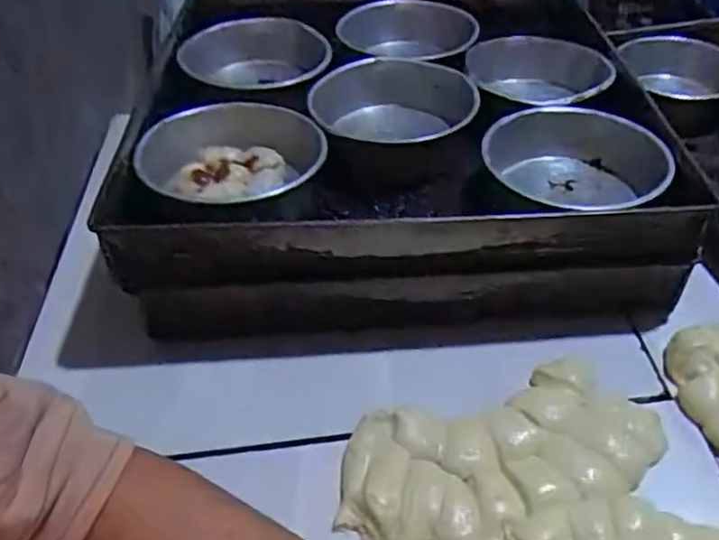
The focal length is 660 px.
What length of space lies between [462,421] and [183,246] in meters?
0.24

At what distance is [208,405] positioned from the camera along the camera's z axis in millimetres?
552

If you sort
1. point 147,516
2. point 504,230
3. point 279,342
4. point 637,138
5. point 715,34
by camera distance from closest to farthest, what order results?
point 147,516 < point 504,230 < point 279,342 < point 637,138 < point 715,34

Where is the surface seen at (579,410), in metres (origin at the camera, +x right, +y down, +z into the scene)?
(0.159, 0.101, 0.469)

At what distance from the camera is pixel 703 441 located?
457mm

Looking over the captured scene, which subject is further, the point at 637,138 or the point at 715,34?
the point at 715,34

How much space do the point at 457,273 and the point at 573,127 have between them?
0.21 meters

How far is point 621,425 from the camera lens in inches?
17.83

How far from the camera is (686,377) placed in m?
0.49

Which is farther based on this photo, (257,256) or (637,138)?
(637,138)

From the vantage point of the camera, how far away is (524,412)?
468 mm

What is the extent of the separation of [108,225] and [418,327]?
9.54 inches

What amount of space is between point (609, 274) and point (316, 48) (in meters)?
0.42

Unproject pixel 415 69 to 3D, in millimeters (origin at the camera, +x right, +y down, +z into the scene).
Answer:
(58, -206, 676)

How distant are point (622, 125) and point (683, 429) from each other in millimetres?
288

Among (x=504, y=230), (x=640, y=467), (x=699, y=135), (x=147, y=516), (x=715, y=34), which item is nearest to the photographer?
(x=147, y=516)

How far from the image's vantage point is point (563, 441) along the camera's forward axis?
0.45 m

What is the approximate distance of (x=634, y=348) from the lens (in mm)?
531

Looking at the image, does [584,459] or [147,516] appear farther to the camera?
[584,459]

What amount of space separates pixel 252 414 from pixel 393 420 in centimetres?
13.8

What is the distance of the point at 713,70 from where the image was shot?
2.698 ft

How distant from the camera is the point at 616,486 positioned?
427 millimetres

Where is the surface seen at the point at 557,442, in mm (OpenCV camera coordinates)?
(137, 119, 451)
